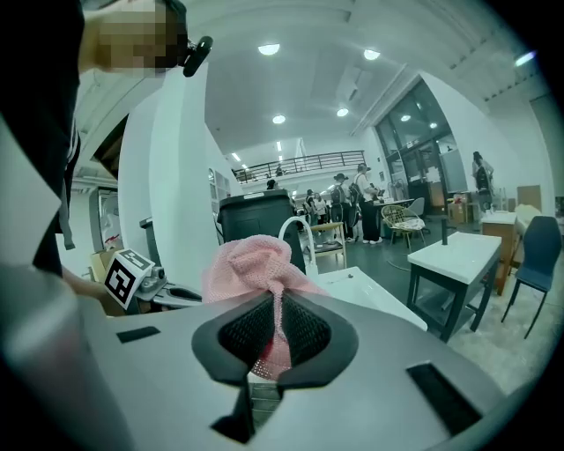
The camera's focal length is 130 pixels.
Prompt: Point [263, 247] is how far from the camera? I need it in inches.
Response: 4

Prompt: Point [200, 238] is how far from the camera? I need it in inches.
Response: 23

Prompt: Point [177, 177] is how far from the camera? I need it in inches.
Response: 19

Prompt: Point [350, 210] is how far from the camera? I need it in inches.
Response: 107

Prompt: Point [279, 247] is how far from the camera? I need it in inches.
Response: 4

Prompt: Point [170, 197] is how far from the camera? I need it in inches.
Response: 19

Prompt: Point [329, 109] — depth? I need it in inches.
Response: 176

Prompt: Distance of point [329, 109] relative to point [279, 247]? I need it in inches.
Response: 269

